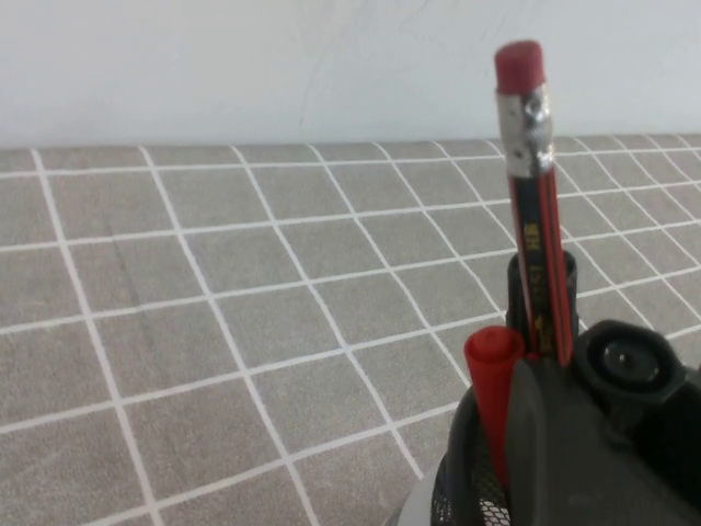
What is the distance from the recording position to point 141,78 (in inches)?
12.06

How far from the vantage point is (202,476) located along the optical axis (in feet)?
0.739

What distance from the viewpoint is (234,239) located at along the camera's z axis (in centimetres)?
30.9

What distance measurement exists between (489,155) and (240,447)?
0.283 meters

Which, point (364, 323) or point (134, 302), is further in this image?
point (364, 323)

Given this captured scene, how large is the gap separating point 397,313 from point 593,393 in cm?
20.9

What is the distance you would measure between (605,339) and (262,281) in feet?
0.669

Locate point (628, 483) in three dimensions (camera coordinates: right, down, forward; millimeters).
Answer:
(31, 23, 72)

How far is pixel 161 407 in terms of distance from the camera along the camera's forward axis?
0.238m

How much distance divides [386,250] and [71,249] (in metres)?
0.149

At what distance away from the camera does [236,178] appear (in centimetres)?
34.0

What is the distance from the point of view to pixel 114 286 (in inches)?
10.54

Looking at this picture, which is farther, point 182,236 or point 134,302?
point 182,236

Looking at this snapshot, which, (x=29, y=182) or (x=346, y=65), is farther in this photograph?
(x=346, y=65)

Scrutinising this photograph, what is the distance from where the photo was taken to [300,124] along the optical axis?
0.373 m

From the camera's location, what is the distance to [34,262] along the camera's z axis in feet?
0.863

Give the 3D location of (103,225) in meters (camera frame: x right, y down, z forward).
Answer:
(-0.104, -0.020, 0.288)
